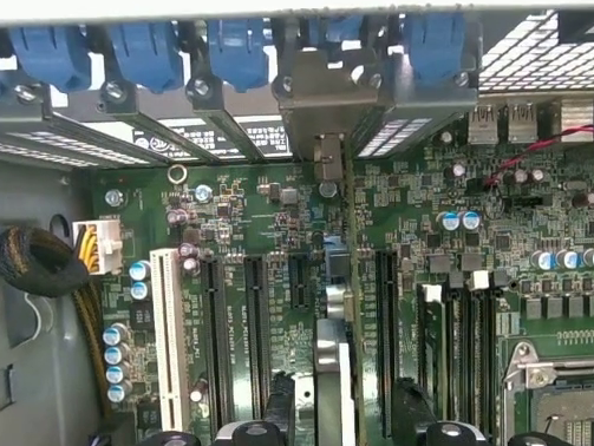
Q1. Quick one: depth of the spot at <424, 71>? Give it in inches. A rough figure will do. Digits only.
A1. 4

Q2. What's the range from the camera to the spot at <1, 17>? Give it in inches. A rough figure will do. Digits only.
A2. 3

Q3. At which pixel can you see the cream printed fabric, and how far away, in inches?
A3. No cream printed fabric visible

